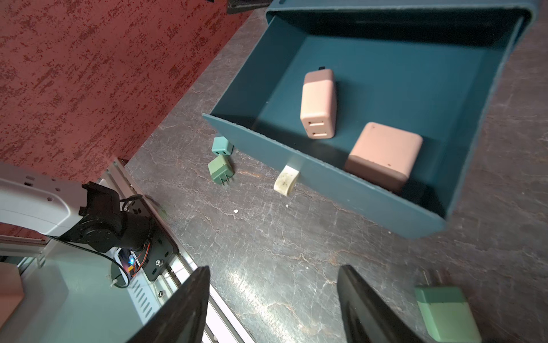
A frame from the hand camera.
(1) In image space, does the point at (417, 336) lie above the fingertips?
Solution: No.
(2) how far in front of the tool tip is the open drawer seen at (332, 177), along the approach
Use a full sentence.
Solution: The remaining forward travel before the fingers are even with the open drawer seen at (332, 177) is 1.7 in.
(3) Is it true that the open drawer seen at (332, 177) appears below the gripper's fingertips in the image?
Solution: No.
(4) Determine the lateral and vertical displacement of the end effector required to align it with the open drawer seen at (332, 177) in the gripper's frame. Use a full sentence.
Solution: The sideways and vertical offset from the gripper's axis to the open drawer seen at (332, 177) is 1.5 in to the right and 1.2 in up.
